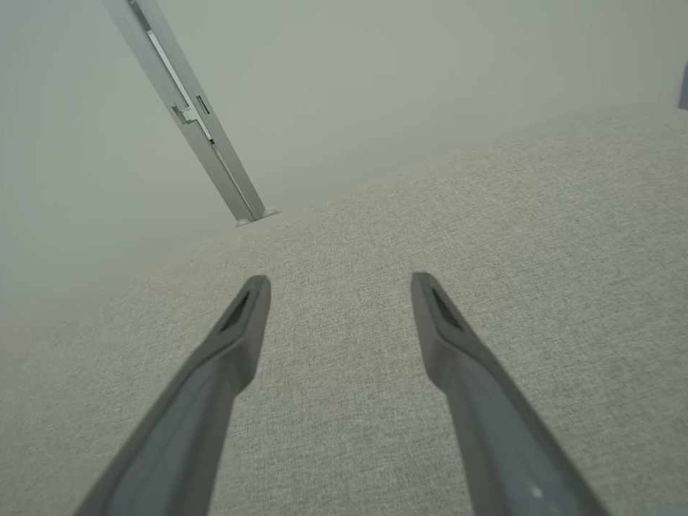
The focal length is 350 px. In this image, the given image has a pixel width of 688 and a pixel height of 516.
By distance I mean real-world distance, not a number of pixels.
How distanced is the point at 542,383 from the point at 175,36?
71.8 centimetres

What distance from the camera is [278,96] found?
658 millimetres

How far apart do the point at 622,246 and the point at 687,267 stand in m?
0.034

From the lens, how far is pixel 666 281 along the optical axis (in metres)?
0.202

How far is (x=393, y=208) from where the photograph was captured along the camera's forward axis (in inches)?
13.87

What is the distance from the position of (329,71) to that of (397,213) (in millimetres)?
430

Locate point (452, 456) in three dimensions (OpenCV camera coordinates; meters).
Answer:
(0.051, 0.094, 0.169)

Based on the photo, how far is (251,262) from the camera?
0.356m

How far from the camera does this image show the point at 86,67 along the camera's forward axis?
1.956 ft

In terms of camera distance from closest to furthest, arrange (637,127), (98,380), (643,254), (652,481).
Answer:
(652,481) < (643,254) < (98,380) < (637,127)

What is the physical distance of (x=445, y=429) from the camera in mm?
178

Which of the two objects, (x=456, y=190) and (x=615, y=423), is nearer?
(x=615, y=423)

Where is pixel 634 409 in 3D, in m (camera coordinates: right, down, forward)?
(0.131, 0.068, 0.161)

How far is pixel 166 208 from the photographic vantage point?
30.11 inches

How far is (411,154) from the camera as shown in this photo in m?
0.747

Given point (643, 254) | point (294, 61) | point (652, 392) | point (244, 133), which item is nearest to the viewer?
point (652, 392)

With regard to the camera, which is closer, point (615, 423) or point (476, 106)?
point (615, 423)

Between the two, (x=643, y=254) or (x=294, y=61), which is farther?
(x=294, y=61)

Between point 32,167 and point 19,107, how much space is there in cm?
12.2

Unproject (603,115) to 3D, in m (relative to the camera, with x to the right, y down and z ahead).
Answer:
(0.279, -0.154, 0.386)

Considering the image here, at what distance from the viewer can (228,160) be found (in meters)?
0.720

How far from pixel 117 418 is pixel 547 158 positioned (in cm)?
42.5

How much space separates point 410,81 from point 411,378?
61.9 centimetres
